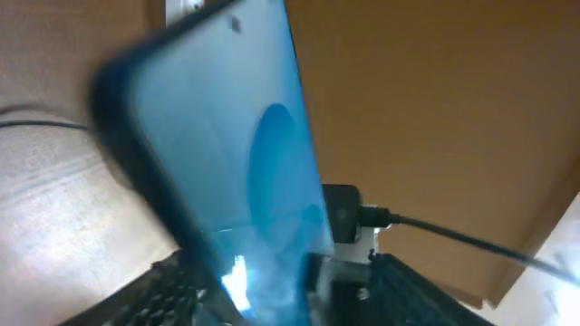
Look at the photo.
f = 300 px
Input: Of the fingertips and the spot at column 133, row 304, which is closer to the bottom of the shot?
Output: The spot at column 133, row 304 is closer to the bottom edge than the fingertips.
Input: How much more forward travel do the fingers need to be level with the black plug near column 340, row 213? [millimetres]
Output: Still 110 millimetres.
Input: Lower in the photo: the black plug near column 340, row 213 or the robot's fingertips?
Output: In the photo, the robot's fingertips appear lower than the black plug near column 340, row 213.
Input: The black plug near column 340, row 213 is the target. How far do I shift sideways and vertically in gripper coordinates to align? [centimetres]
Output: It's 3.7 centimetres to the right and 5.7 centimetres down.
